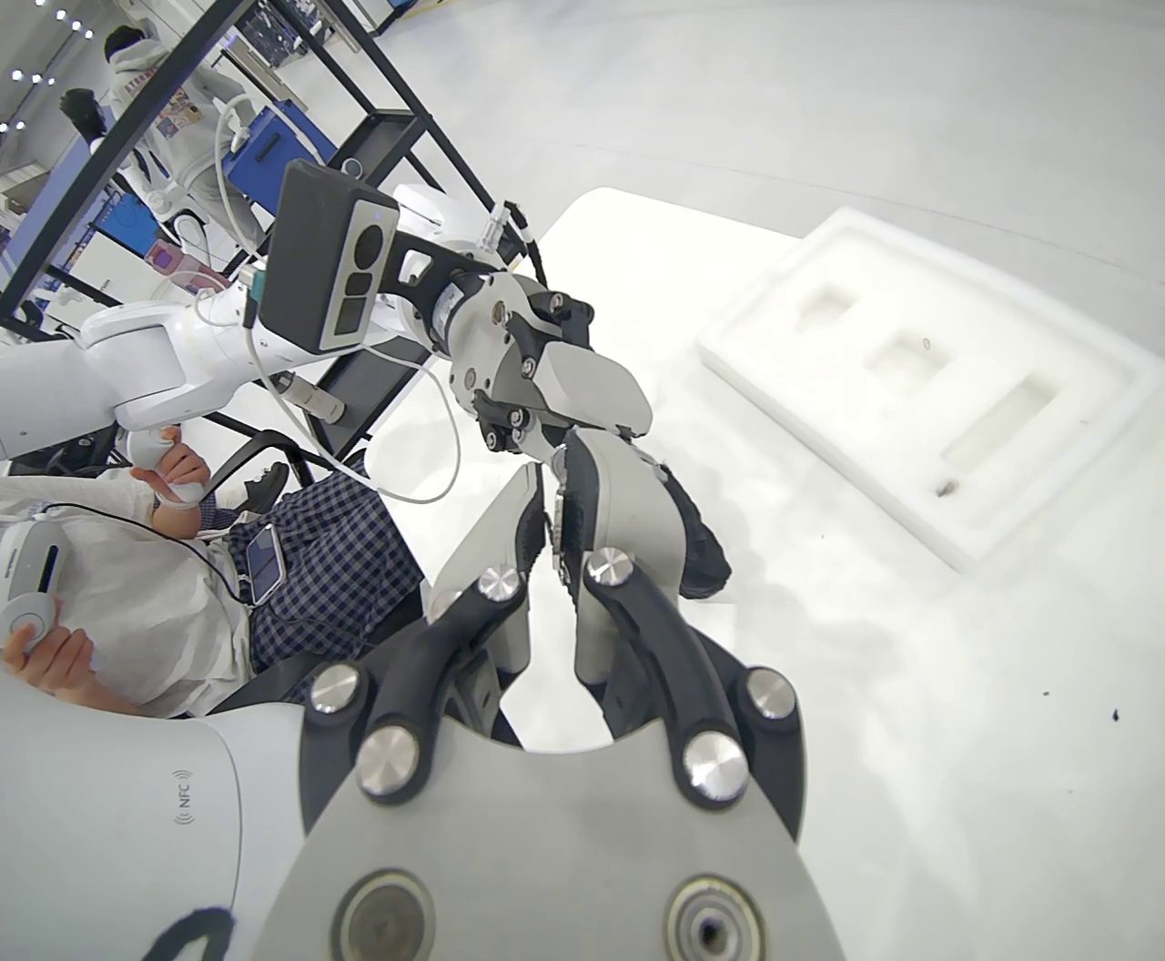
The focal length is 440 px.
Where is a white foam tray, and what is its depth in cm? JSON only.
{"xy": [957, 391], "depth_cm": 32.6}
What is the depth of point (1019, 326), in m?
0.314
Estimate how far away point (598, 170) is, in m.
1.770
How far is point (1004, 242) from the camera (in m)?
0.902
